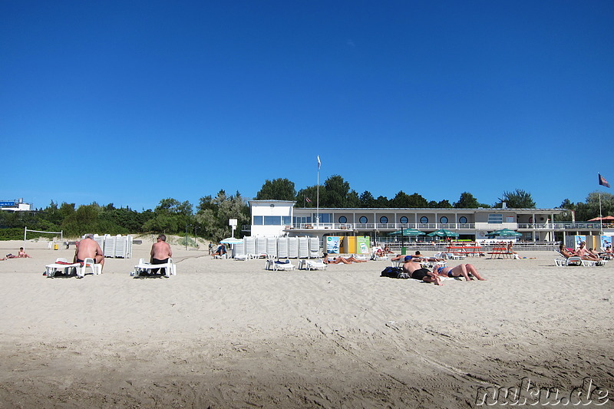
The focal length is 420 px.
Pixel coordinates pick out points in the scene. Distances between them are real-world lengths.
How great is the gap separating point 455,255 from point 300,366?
949 inches

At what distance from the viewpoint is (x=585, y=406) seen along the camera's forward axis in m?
3.73

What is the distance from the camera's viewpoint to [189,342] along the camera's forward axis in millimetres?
5406

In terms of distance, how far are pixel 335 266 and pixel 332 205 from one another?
5105cm

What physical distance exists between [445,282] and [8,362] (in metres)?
9.32

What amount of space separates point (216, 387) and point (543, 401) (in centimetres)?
304

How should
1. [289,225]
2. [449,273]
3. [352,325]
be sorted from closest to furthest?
1. [352,325]
2. [449,273]
3. [289,225]

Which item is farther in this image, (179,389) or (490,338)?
(490,338)

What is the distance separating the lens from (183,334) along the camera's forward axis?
19.0 feet

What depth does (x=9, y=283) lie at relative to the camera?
9.76 m

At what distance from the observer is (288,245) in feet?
85.5

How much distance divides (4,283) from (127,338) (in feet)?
20.8

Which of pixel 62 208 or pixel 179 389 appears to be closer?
pixel 179 389

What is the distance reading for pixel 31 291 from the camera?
8695 mm

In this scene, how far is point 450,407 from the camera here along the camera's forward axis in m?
3.66

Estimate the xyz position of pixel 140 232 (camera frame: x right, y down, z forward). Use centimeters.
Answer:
(-2445, 418, 6106)

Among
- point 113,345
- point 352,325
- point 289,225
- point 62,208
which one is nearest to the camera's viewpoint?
point 113,345

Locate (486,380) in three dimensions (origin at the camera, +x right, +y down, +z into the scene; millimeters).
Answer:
(1813, 1786, 4199)

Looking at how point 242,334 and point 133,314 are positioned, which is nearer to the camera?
point 242,334

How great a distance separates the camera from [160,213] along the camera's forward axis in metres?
65.3

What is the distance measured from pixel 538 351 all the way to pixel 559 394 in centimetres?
133

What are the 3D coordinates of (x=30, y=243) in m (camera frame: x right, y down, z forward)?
(-27.44, 3.88, 41.16)

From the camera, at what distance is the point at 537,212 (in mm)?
50688
